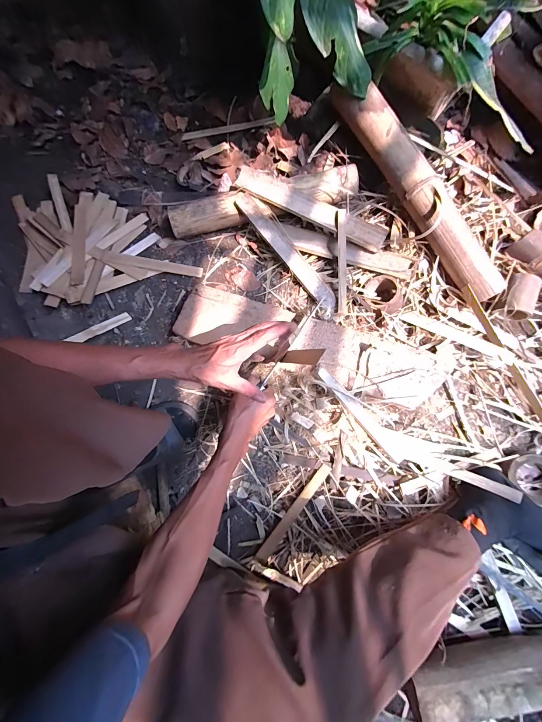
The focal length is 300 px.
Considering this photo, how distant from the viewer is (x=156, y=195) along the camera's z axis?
0.76 meters

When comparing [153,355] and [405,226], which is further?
[405,226]

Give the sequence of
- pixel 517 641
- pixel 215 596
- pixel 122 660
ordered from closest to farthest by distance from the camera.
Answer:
pixel 122 660 → pixel 215 596 → pixel 517 641

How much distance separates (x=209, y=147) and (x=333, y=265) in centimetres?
50.4

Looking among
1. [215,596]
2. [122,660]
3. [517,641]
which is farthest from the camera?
[517,641]

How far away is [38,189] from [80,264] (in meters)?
0.30

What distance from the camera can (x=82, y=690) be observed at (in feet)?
0.77

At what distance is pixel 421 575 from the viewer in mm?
405

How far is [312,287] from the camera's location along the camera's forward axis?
648 millimetres

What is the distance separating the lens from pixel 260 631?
34.4 cm

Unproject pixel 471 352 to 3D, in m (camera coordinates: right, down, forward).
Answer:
(0.424, -0.020, 0.609)

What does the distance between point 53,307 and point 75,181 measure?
36.2 cm

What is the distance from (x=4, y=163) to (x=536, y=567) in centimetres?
155.7

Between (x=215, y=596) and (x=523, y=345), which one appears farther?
(x=523, y=345)

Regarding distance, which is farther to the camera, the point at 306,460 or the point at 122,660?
the point at 306,460

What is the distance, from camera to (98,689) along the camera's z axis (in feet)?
0.79

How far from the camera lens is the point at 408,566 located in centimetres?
41.4

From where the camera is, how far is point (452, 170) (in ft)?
2.33

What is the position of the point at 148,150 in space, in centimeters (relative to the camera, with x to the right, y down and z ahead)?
(-33.4, -58.4, 83.2)

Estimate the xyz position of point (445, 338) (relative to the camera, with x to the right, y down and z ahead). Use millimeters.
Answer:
(361, -48, 598)

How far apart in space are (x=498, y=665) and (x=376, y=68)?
3.549 ft

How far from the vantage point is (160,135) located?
2.743ft

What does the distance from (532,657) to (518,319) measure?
0.59m
